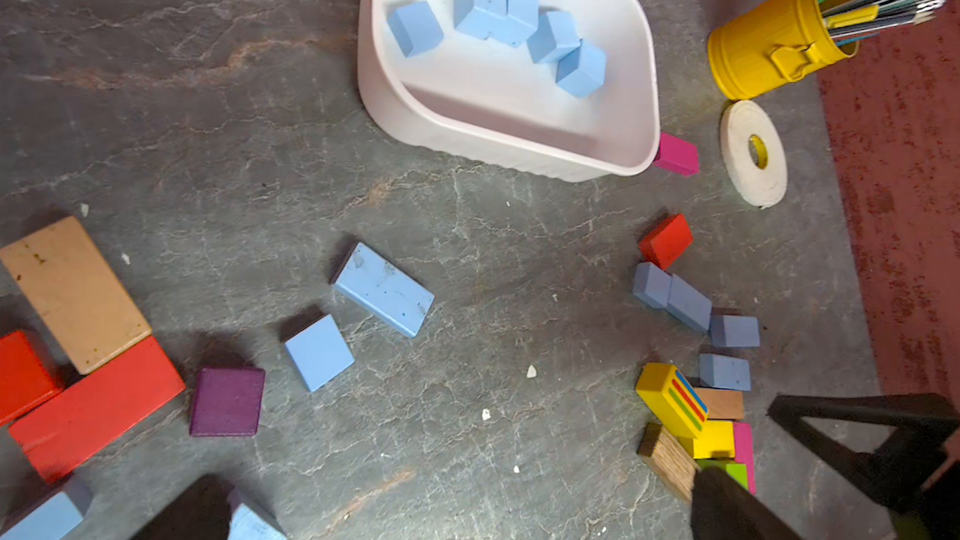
Projected onto the approach axis, the distance from the fingertips to the blue brick at column 49, row 520 comes to 55 mm.
Projected onto the approach axis, the distance from the fingertips to the white tub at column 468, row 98 comes to 307 mm.
Projected onto the approach axis, the distance from the fingertips to the purple block at column 226, row 410 comes to 101 mm.
Projected onto the approach axis, the distance from the fingertips to the blue cube at column 417, row 31 comes to 295 mm.
The horizontal and vertical correction to target the blue cube at column 417, row 31 is 30 mm to the left and 53 mm up.
